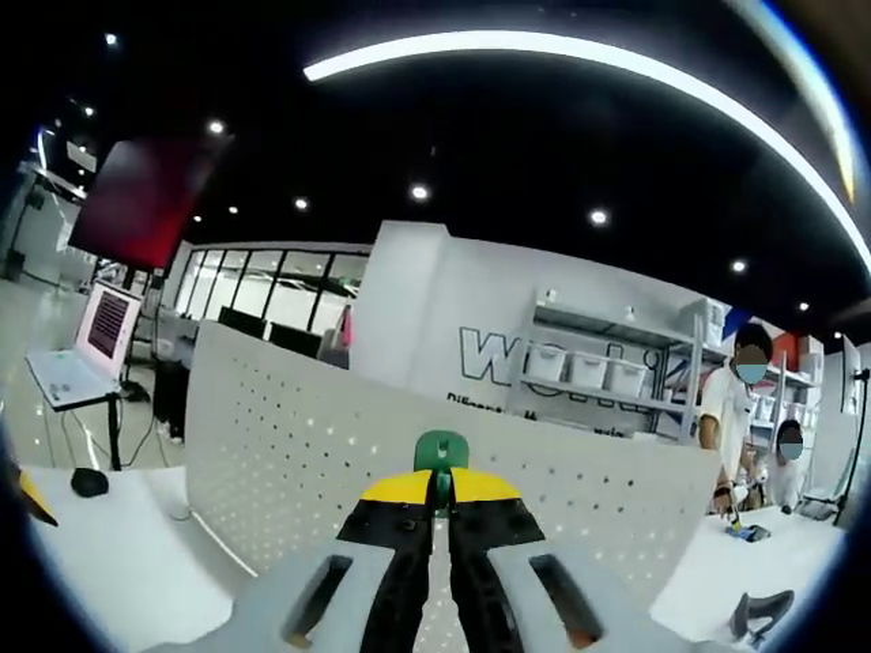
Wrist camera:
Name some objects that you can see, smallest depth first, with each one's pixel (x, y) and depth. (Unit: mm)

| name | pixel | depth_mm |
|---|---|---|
| white perforated board | [282, 446] | 271 |
| white storage bin | [622, 377] | 1814 |
| white storage bin | [585, 370] | 1923 |
| white storage bin | [545, 362] | 2018 |
| metal shelf rack | [543, 313] | 2185 |
| black computer monitor | [245, 323] | 2423 |
| black computer monitor | [304, 343] | 3240 |

